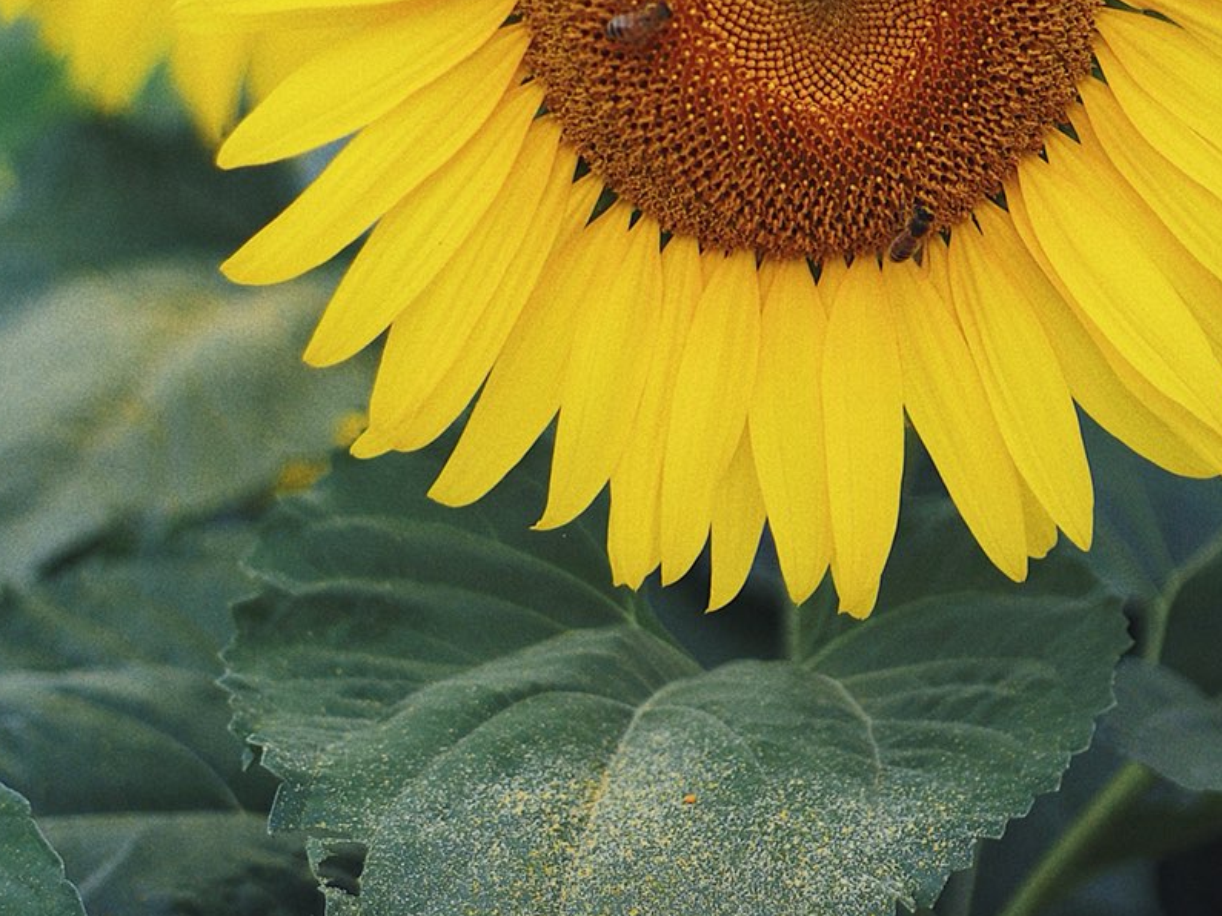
From where the picture was taken, the green leaf located at [609, 812] is about fifty-two centimetres away.
